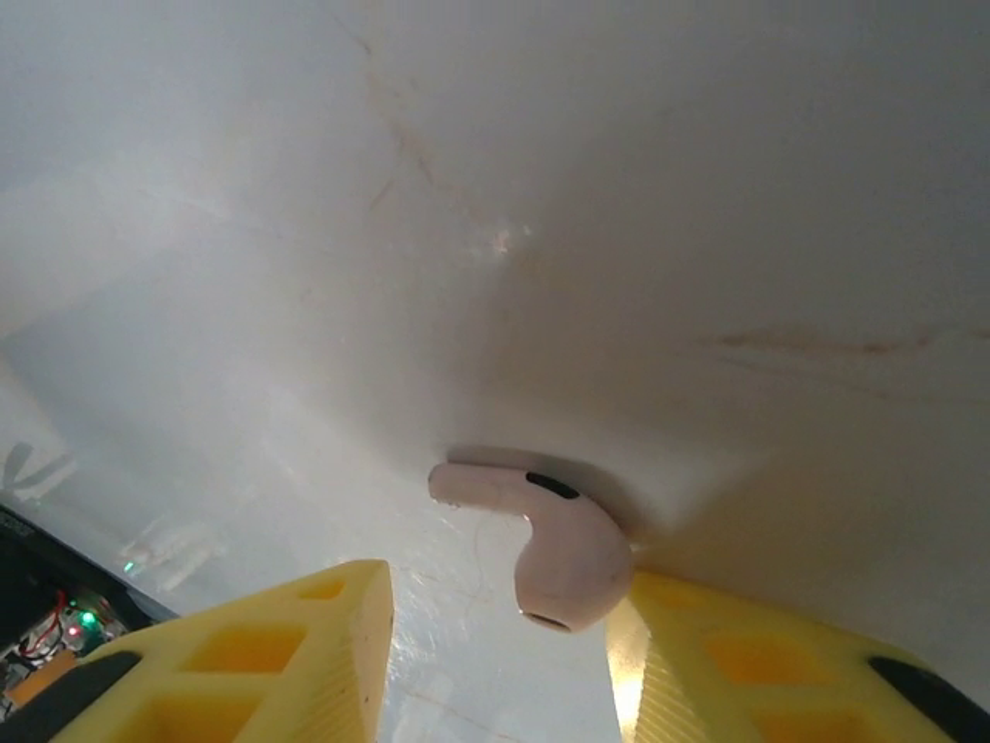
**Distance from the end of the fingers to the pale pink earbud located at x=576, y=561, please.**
2.2 cm

